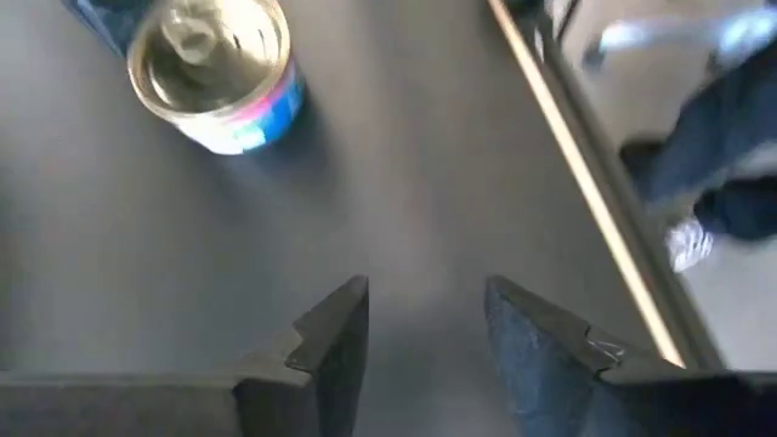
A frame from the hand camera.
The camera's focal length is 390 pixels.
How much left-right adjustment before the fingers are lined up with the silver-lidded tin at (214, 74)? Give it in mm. 108 mm to the left
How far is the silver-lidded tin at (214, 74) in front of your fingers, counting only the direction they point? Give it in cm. 13.1 cm
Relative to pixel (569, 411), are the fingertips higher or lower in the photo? higher
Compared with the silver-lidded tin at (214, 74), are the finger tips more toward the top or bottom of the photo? bottom
